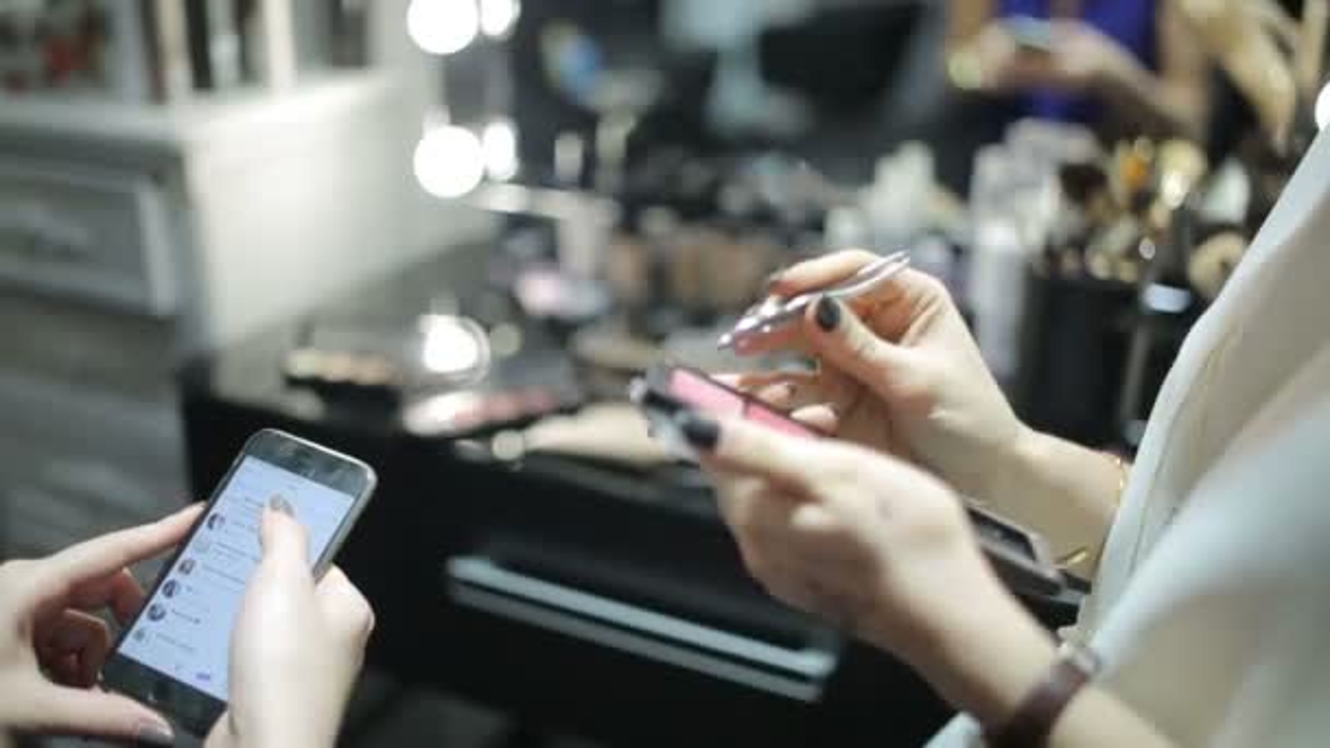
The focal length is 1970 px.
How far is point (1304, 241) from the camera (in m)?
0.730
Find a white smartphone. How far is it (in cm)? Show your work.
Pixel: (224, 569)
Edge pixels: (136, 698), (322, 447)
Apparent span = sqrt((322 - 136)^2 + (698 - 447)^2) = 312 px
Physical span: about 12.7 cm
Distance = focal length * physical span / apparent span = 1970 * 12.7 / 312 = 80.2 cm
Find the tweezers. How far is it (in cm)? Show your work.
Pixel: (799, 305)
Edge pixels: (716, 342), (908, 259)
Apparent span = sqrt((908 - 716)^2 + (342 - 259)^2) = 209 px
Physical span: about 9.1 cm
Distance = focal length * physical span / apparent span = 1970 * 9.1 / 209 = 85.8 cm
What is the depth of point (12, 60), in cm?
156.5
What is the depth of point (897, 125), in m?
1.604
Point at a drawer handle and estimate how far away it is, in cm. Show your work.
Pixel: (639, 630)
Edge pixels: (447, 578), (823, 679)
Apparent span = sqrt((823 - 447)^2 + (679 - 578)^2) = 389 px
Physical span: about 27.5 cm
Distance = focal length * physical span / apparent span = 1970 * 27.5 / 389 = 139.3 cm
